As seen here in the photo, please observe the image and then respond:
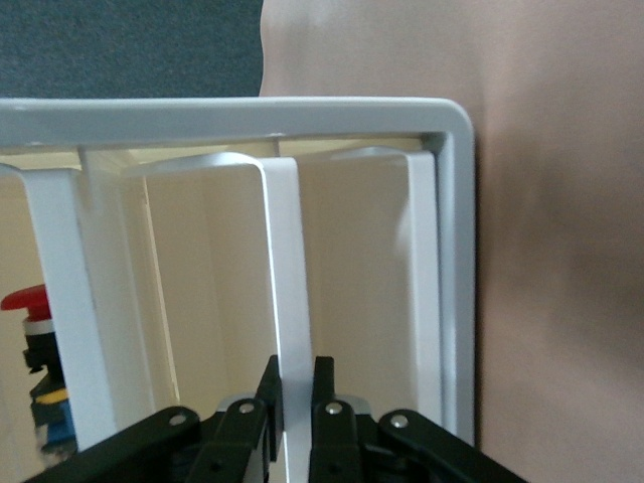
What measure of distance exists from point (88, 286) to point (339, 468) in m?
0.093

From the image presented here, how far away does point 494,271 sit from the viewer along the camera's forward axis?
16.5cm

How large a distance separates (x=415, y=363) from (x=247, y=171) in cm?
11.0

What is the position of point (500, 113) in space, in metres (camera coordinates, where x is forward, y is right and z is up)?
(0.153, 0.069, 0.052)

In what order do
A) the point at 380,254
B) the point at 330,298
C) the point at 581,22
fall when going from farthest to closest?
1. the point at 330,298
2. the point at 380,254
3. the point at 581,22

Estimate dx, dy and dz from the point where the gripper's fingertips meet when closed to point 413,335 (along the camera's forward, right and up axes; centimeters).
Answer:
(1.0, 5.0, 2.2)

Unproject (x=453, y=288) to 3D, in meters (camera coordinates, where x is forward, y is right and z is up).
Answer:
(0.168, 0.055, -0.018)

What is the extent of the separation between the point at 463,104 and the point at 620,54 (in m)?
0.066

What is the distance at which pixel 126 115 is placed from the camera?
11.2cm

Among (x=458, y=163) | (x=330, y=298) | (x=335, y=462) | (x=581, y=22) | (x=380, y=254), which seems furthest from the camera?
(x=330, y=298)

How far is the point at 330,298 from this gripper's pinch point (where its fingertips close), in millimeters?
118

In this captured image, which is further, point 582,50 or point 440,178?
point 440,178

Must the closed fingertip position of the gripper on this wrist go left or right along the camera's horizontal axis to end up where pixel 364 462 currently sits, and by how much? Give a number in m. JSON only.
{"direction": "right", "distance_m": 0.021}

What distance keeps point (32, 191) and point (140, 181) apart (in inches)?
4.41

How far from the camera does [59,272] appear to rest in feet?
0.388

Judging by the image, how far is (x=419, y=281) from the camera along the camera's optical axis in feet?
0.556

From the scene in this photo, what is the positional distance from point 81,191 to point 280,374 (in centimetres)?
9.1

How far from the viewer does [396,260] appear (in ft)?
0.668

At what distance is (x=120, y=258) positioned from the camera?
16.0 centimetres

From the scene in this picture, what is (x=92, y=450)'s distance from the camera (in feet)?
0.325

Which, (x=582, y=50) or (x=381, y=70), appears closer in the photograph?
(x=582, y=50)

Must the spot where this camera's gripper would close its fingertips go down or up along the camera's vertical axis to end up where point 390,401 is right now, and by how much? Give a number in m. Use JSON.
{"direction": "down", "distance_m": 0.031}

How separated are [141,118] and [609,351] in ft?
0.527

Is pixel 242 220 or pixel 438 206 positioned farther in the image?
pixel 242 220

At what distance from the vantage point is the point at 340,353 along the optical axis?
274mm

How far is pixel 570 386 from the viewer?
137 millimetres

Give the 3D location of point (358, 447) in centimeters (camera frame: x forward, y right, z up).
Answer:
(9.5, 0.8, -4.9)
